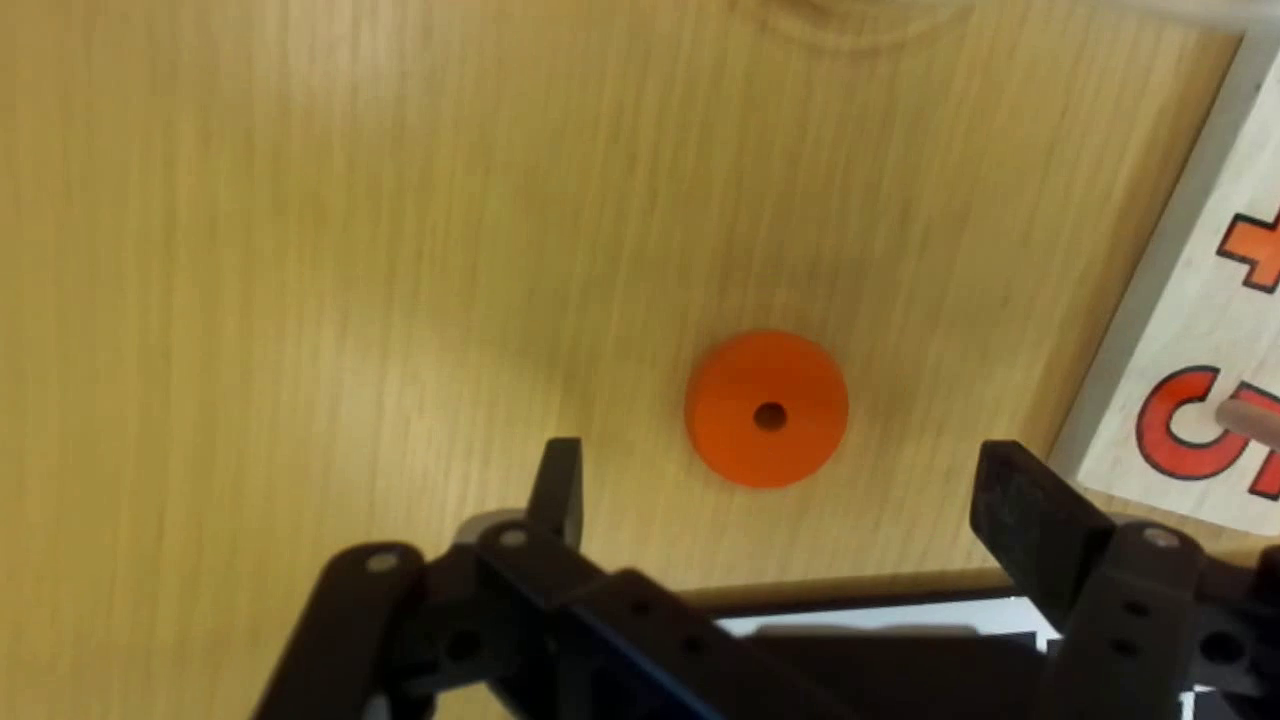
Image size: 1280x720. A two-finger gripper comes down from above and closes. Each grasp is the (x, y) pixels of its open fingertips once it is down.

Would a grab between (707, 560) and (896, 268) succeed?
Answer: Yes

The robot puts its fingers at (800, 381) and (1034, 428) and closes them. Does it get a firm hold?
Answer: No

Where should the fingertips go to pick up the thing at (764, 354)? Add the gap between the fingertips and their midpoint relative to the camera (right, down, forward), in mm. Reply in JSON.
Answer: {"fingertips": [[653, 462], [879, 342]], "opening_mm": 59, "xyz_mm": [28, 9, 170]}

